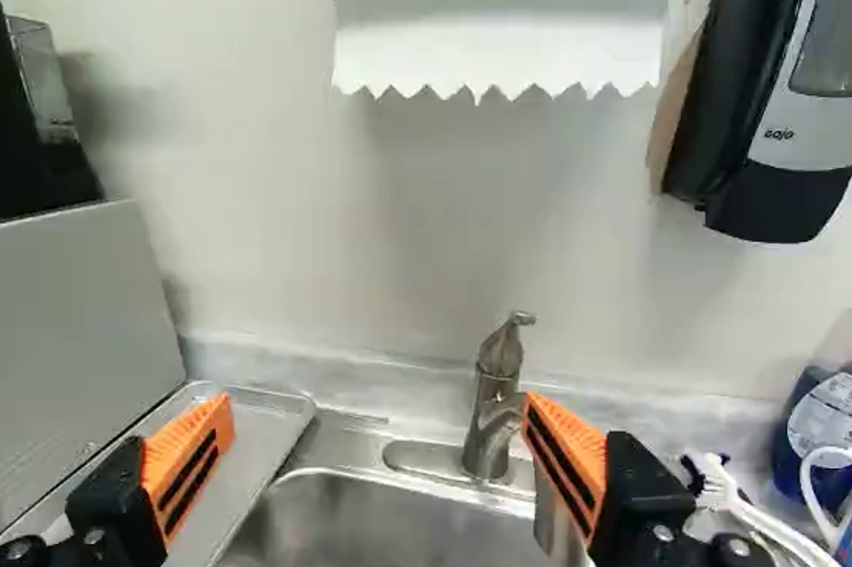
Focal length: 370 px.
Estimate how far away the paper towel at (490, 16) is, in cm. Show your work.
Physical size ≈ 19.6 cm
Opposite edges: (338, 16), (664, 16)
Size in the image = 664 - 338 = 326 px
Distance = focal length * physical size / size in the image = 370 * 19.6 / 326 = 22.2 cm
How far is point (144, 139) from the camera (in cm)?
51.5
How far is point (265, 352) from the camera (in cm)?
58.8
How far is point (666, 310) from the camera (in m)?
0.433
